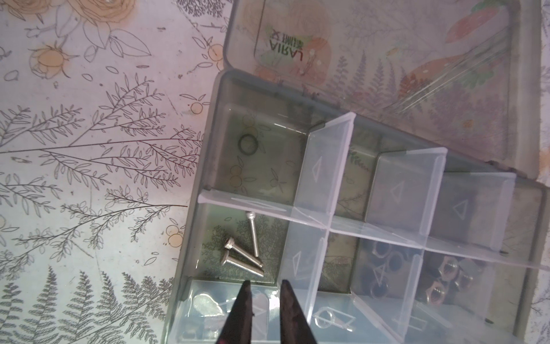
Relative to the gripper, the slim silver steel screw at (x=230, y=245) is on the left.
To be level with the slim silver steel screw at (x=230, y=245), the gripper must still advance 4.5cm.
